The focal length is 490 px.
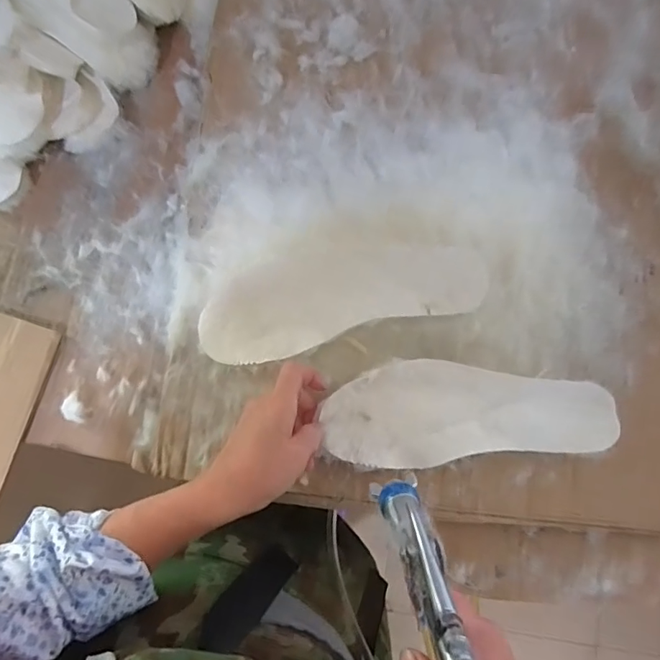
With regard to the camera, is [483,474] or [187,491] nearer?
[187,491]

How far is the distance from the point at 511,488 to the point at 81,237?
1.557 feet

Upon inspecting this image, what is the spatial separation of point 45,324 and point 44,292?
0.033 meters

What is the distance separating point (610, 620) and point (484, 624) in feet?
3.691

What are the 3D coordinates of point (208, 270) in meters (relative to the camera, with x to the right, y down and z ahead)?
(-0.112, -0.055, 0.451)

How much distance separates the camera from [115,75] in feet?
1.637

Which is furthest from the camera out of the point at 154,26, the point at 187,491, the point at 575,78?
the point at 154,26

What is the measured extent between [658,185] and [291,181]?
0.343 meters

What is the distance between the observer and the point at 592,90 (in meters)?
0.452

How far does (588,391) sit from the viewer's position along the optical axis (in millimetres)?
404

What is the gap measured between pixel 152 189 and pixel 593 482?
501 millimetres

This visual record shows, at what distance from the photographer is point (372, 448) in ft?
1.369

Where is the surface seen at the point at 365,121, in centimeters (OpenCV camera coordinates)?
(3.3, -19.5, 45.7)

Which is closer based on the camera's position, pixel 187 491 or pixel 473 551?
pixel 187 491

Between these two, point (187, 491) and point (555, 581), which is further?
point (555, 581)

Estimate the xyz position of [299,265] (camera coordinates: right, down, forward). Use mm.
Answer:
(-27, -57, 429)

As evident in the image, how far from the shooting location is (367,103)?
45.5cm

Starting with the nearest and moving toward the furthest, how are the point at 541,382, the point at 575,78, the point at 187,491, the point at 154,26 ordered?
the point at 187,491
the point at 541,382
the point at 575,78
the point at 154,26

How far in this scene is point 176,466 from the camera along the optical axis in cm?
44.1

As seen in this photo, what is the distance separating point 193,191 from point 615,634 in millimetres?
1308

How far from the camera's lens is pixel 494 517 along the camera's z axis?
0.427 m

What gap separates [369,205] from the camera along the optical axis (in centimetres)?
45.7

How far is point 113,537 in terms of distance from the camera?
30.9 cm
